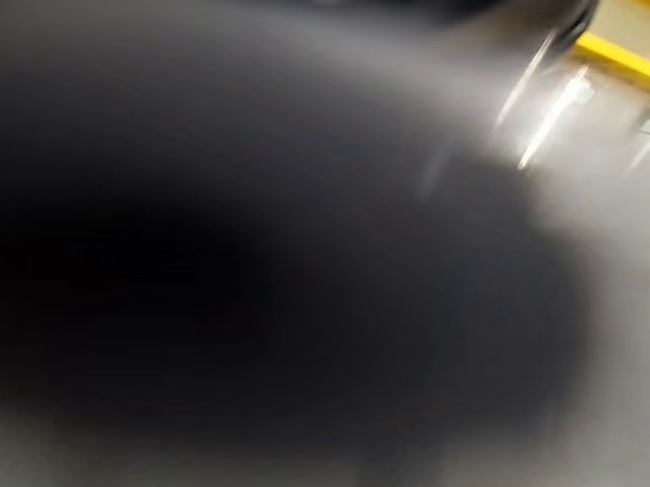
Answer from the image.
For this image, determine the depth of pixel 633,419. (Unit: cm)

around 7.2cm

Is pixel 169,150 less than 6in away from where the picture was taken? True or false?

true

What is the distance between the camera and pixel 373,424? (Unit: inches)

around 2.1in

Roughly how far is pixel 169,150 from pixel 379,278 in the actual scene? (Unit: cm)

around 6.5cm

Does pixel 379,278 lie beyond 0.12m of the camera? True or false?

false

